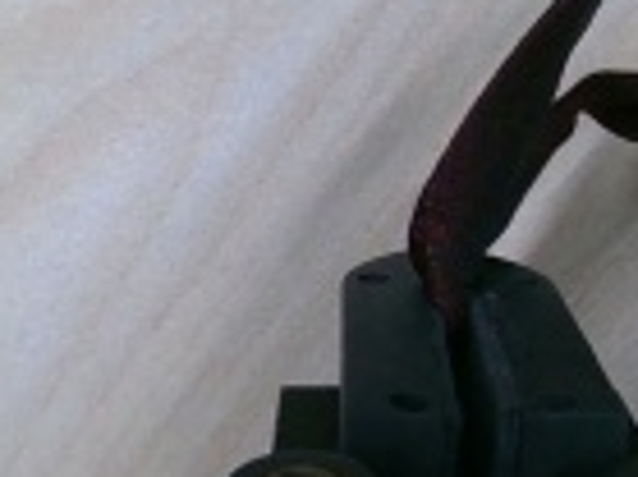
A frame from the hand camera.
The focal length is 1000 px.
How much farther off is the spot at (11,57) than the spot at (383,291)? Answer in m.
=> 0.037 m
What's the straight distance from the spot at (48,424) over to the spot at (383,291)? Answer in m.
=> 0.058 m
Estimate depth: the spot at (580,263). Answer in m.
=> 0.128 m
What depth would a depth sensor at the camera report for the spot at (351,6)? Answer in m.
=> 0.137 m
I want to know how far the spot at (48,424) is from the camera. Answer in m.
=> 0.139 m
